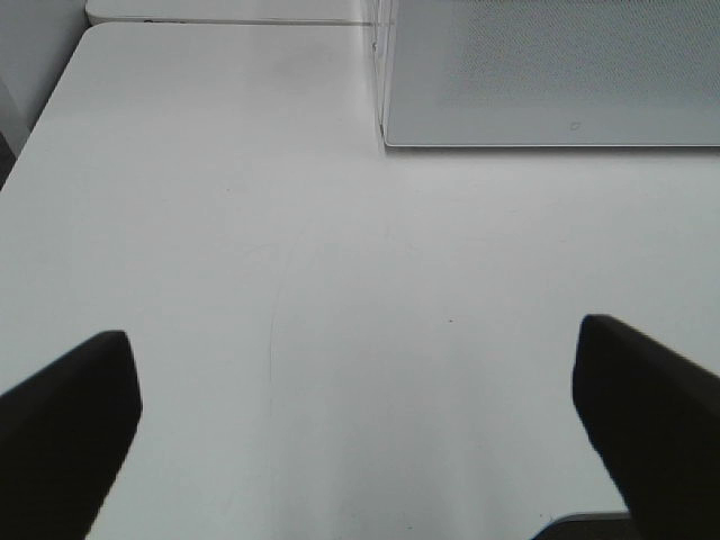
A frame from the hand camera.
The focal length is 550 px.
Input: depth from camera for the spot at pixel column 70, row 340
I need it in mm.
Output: 388 mm from the camera.
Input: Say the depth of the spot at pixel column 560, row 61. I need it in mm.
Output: The spot at pixel column 560, row 61 sits about 475 mm away.
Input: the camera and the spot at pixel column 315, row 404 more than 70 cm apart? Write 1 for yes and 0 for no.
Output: 0
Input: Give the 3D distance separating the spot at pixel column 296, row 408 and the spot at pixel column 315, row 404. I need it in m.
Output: Best guess: 0.013 m.
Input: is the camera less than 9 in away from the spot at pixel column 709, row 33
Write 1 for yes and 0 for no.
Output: 0
